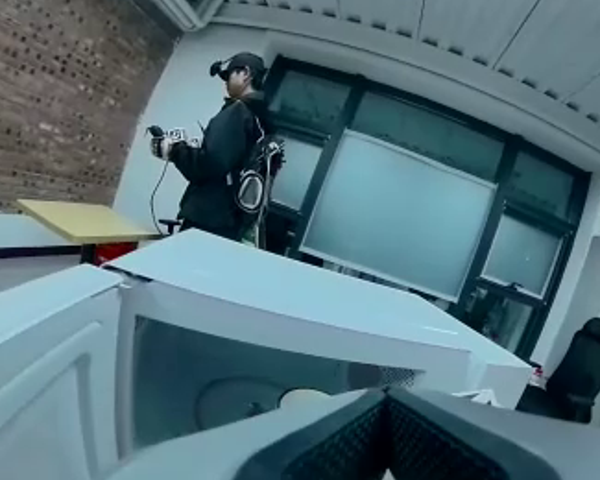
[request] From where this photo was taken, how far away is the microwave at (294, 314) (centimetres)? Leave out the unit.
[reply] 22.7
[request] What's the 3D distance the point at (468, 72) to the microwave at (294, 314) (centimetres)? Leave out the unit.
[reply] 268.2
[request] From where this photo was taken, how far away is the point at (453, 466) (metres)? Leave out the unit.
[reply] 0.057
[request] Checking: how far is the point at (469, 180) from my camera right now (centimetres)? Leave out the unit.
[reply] 227.4
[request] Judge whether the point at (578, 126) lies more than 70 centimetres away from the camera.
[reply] yes
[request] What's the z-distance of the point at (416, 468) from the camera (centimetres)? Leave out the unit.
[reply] 7.2
